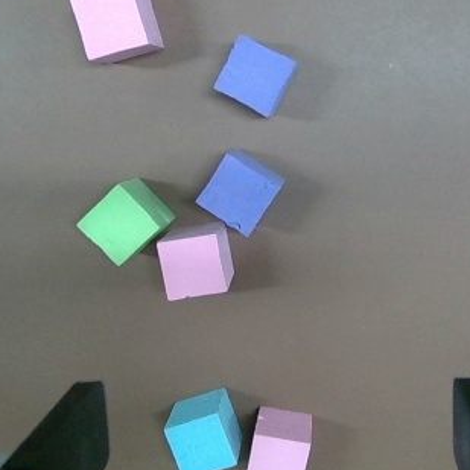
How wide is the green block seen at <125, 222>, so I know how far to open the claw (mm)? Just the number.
74
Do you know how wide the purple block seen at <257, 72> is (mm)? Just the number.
62
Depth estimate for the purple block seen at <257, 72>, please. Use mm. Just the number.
556
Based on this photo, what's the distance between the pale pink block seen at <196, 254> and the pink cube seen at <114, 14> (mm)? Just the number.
239
